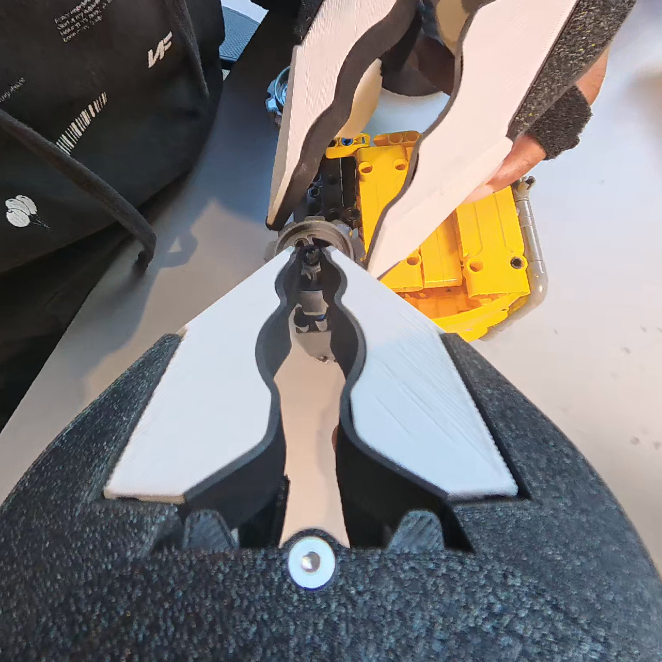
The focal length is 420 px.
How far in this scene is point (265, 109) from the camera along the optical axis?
0.33 m

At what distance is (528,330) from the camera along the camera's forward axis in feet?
0.90

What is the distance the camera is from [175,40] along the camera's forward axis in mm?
251

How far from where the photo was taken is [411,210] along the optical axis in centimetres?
13.3

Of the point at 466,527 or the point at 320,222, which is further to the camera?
the point at 320,222

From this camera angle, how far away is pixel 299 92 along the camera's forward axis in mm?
138

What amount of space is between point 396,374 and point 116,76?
0.25 m

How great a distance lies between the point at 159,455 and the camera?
2.75 inches

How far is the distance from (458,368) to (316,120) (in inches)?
3.96

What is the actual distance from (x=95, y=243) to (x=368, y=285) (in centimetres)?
24.3

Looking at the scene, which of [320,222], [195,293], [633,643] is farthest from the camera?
[195,293]

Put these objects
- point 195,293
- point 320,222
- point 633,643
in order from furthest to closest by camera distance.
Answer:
1. point 195,293
2. point 320,222
3. point 633,643

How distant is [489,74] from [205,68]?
29.0 centimetres

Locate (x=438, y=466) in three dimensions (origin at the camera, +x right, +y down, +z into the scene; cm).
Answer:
(1.7, 2.1, 7.0)

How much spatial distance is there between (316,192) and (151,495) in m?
0.16

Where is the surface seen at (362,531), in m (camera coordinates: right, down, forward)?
(0.017, 0.109, 0.242)

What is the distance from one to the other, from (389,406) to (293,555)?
3.2 centimetres

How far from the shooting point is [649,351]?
27.1 centimetres

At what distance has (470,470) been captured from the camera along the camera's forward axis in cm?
7.0

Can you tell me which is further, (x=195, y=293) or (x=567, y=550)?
(x=195, y=293)

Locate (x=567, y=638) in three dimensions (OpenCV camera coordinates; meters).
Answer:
(0.026, 0.033, 0.050)

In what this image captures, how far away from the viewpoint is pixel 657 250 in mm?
291

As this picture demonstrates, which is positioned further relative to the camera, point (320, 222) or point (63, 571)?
point (320, 222)
